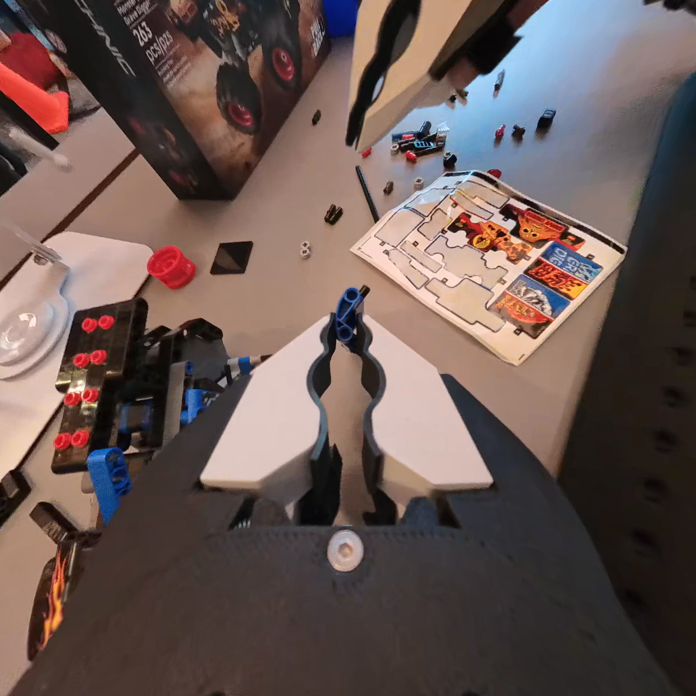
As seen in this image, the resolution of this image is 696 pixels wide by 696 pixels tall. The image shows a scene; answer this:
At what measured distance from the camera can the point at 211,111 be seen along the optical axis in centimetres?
24.1

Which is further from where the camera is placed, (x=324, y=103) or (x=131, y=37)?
(x=324, y=103)

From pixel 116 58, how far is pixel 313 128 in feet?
0.549

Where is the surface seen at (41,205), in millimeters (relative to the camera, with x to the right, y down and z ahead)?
(-378, -176, 361)

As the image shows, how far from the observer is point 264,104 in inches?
11.35

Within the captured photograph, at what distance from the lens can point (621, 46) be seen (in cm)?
25.6

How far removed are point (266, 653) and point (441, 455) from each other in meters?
0.047

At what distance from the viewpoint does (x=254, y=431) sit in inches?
2.96

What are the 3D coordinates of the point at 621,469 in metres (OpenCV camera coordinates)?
(0.119, 0.053, 0.126)

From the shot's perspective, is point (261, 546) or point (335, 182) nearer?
point (261, 546)

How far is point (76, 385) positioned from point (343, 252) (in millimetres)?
180

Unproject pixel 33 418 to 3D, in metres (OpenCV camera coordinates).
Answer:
(-0.240, 0.054, 0.223)

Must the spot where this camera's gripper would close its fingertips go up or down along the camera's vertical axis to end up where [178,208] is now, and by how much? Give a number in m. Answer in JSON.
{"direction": "up", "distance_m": 0.127}

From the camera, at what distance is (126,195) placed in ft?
1.081

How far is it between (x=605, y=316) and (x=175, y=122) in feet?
1.069

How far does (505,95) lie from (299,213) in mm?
214

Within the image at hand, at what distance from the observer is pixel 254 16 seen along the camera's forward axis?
25.3cm

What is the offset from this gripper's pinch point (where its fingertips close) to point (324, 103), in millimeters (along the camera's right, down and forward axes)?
(-26, -252, 168)

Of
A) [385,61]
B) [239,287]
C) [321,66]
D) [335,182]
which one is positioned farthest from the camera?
[321,66]

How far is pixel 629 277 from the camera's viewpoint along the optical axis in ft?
0.547

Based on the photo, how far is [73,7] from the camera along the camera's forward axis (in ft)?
0.562

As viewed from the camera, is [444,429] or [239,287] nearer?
[444,429]

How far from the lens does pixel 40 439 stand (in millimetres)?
219

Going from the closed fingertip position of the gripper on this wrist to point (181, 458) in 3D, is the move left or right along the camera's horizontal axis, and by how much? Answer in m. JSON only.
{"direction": "left", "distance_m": 0.039}

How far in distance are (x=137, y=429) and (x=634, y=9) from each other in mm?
525

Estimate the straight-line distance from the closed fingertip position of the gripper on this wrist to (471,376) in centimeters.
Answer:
8.2

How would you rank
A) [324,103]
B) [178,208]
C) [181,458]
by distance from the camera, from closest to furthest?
1. [181,458]
2. [178,208]
3. [324,103]
